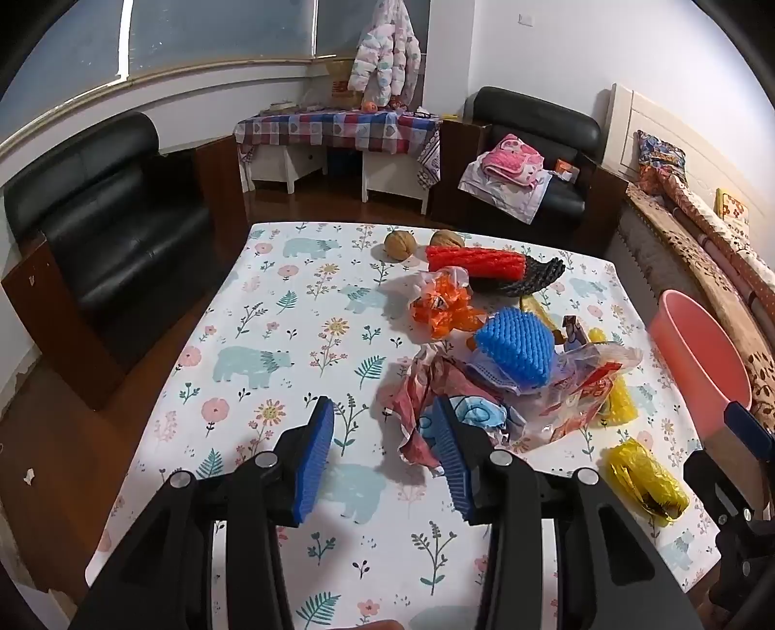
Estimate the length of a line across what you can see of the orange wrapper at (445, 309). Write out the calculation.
Real span ~ 4.7 cm
Edges: (426, 283), (460, 330)
Apparent span = sqrt((460 - 426)**2 + (330 - 283)**2) = 58 px
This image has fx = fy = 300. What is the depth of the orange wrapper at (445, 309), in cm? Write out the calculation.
Distance = focal length * real span / apparent span = 300 * 4.7 / 58 = 24.3 cm
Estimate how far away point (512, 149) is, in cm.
119.9
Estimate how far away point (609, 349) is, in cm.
13.4
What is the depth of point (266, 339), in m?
0.235
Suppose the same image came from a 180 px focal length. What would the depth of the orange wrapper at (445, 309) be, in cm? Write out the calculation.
Distance = focal length * real span / apparent span = 180 * 4.7 / 58 = 14.6 cm
